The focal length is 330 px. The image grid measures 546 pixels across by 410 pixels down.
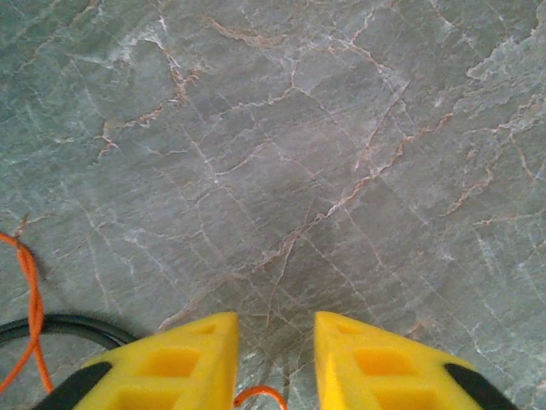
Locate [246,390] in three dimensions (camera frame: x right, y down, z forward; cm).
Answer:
(-1.0, 6.3, 11.2)

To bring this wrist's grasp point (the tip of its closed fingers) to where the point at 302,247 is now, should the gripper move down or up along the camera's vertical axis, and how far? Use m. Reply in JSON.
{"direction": "up", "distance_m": 0.020}

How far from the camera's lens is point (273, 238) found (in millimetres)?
114

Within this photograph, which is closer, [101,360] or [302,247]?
[101,360]

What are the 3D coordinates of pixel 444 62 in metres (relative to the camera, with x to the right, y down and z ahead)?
(0.058, -0.048, 0.114)

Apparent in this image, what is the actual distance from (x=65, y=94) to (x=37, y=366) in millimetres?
96

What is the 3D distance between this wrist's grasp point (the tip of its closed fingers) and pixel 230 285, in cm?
2.7

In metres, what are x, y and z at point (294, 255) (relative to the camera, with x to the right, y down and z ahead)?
(0.006, 0.018, 0.113)

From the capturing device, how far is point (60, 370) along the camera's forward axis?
11.5cm

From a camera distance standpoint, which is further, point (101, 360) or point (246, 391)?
point (246, 391)

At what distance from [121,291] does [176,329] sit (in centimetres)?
4.7

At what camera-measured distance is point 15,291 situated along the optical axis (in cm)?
11.6

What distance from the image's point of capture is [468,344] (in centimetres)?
11.0

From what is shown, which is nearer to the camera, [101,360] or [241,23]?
[101,360]

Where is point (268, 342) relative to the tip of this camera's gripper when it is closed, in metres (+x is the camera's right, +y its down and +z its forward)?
(-0.003, 0.012, 0.019)

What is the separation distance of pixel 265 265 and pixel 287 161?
3.6 centimetres

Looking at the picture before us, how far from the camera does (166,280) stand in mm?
115

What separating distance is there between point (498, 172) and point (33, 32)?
172mm

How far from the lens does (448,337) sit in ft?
0.361

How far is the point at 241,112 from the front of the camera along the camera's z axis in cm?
11.6

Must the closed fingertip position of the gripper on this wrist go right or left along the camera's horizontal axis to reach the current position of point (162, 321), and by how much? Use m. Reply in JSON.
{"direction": "left", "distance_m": 0.039}

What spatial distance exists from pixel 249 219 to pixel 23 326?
0.087 metres

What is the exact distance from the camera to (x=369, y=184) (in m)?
0.113

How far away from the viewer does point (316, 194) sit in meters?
0.114

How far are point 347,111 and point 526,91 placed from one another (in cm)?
6.1
